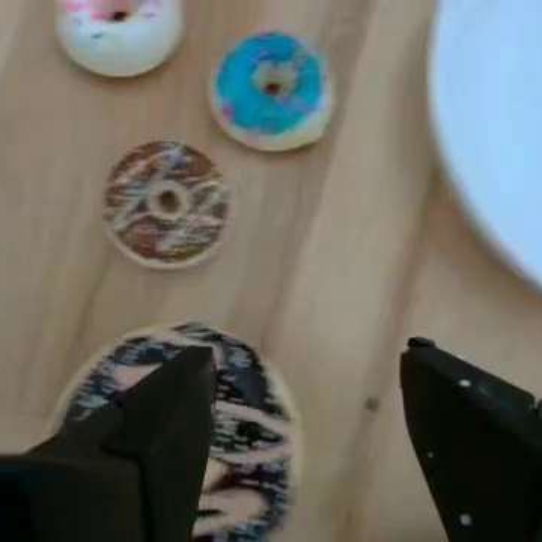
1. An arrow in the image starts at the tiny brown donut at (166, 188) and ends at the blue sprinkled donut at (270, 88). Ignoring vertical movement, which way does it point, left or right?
Right.
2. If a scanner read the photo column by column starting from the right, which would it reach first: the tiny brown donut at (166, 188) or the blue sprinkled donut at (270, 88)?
The blue sprinkled donut.
